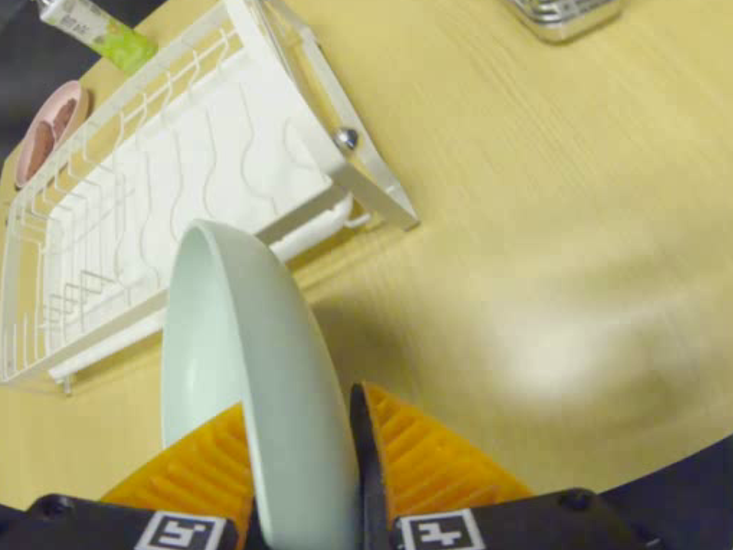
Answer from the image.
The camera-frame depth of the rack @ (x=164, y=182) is 376mm.
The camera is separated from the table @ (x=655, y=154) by 193mm.
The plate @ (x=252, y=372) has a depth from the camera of 101mm.
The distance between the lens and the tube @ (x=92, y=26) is 414mm.
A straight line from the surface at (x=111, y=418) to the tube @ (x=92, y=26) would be 509mm long.
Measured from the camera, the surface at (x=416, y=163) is 262mm away.
